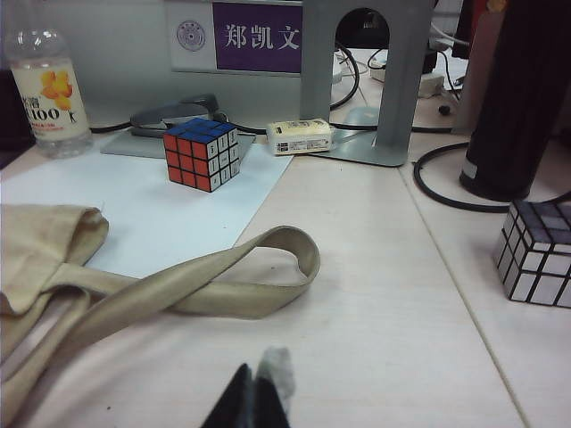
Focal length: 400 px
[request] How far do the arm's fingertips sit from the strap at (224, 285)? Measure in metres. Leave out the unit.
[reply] 0.195
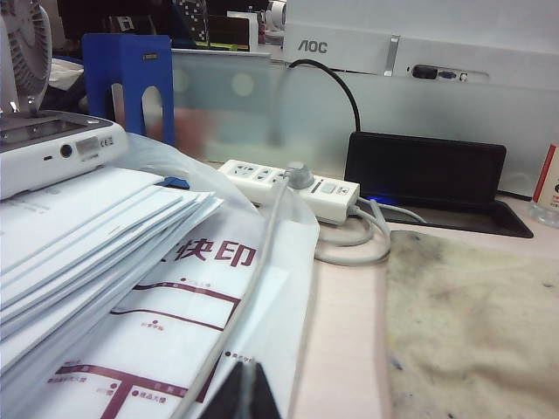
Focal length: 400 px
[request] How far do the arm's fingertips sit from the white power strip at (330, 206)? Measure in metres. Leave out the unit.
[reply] 0.401
